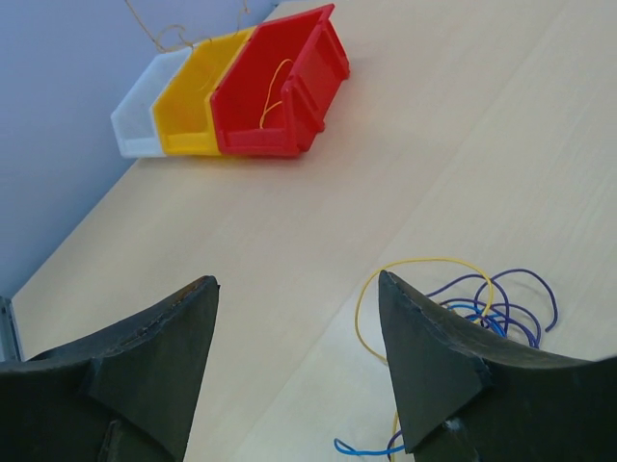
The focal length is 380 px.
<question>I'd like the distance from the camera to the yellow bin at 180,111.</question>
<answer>21.6 in.</answer>
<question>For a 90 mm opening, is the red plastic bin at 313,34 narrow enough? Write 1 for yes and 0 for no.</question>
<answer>0</answer>
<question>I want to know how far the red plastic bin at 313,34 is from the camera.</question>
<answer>16.5 in.</answer>
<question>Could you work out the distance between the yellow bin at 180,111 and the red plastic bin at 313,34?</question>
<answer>9.3 in.</answer>
